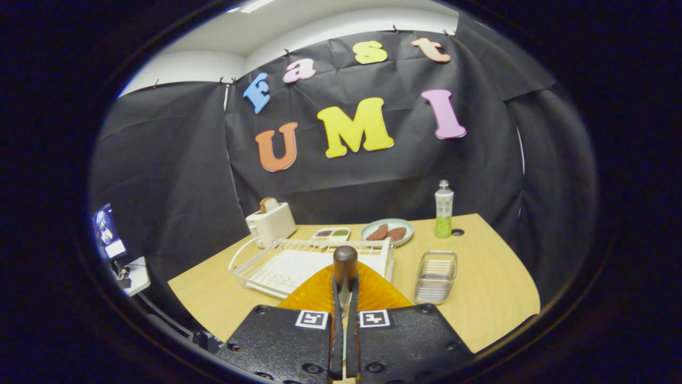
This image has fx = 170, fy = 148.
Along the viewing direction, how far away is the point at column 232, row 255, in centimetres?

58.7

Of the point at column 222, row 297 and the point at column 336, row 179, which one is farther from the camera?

point at column 336, row 179

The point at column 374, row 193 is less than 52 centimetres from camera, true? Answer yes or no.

No.

